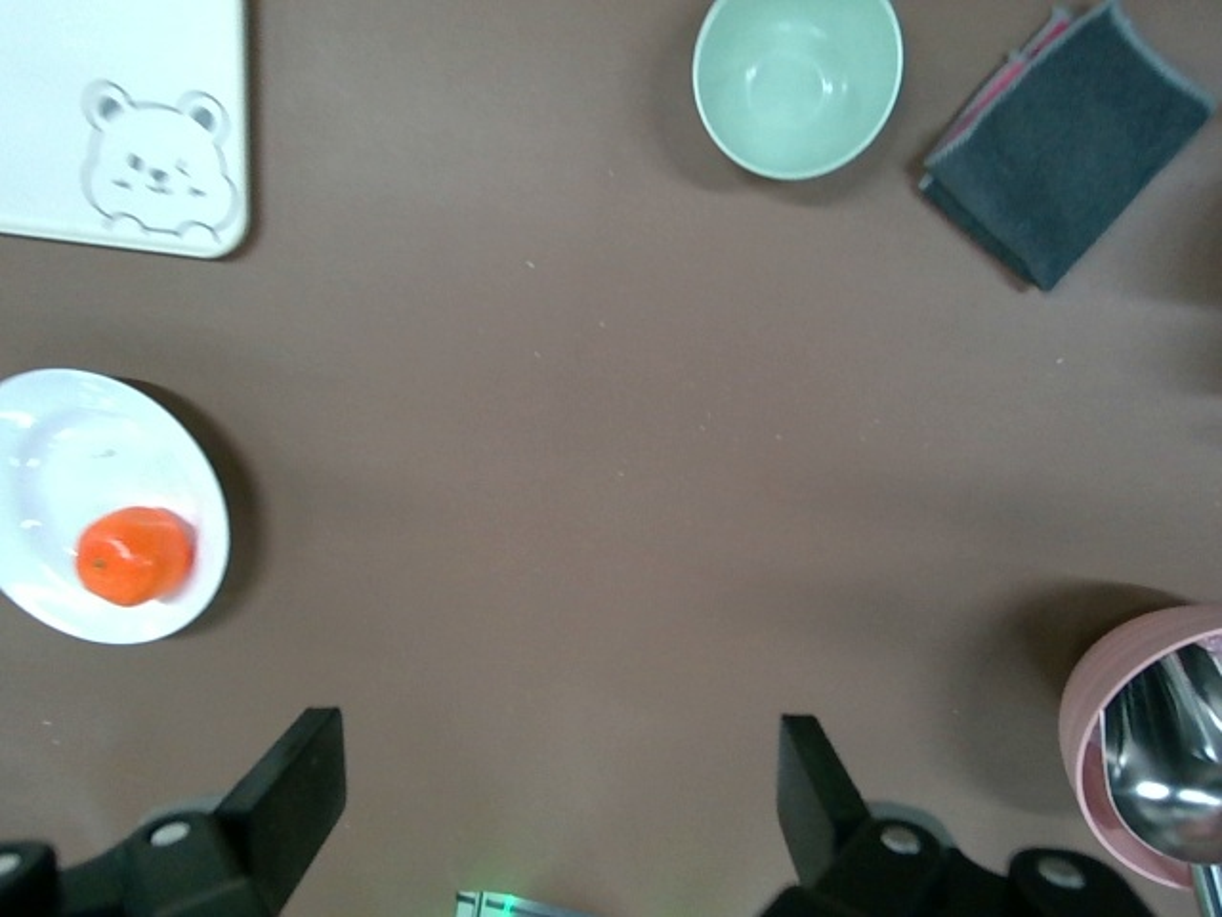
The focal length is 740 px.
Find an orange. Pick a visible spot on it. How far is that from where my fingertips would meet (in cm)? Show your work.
Where the fingertips would meet: at (567, 730), depth: about 16.4 cm
Orange: at (138, 553), depth: about 54.5 cm
Forward = object depth - fingertip depth = 54.5 - 16.4 = 38.1 cm
Right of the fingertips: about -34.5 cm
Down from the fingertips: about 0.8 cm
Distance = sqrt(forward^2 + right^2 + down^2) = sqrt(38.1^2 + (-34.5)^2 + 0.8^2) = 51.4 cm
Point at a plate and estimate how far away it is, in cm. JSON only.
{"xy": [90, 447], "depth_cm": 57.8}
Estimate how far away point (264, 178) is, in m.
0.522
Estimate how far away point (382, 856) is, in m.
0.664
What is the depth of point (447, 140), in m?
0.504
